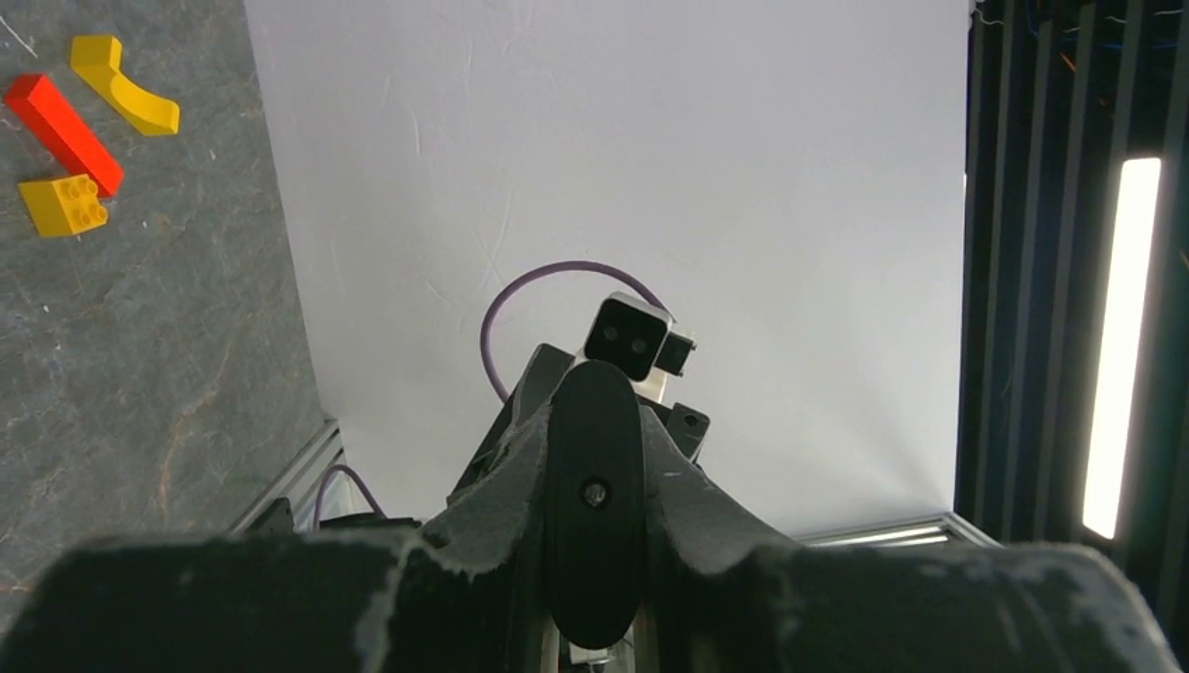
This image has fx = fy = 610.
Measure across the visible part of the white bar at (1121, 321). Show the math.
Actual span ≈ 117.8 cm
Edges: (1097, 533), (1141, 159)
Span in pixels = √((1141 − 1097)² + (533 − 159)²) = 377 px
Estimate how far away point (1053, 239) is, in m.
2.030
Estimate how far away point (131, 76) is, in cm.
45.6
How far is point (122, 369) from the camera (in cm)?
41.3
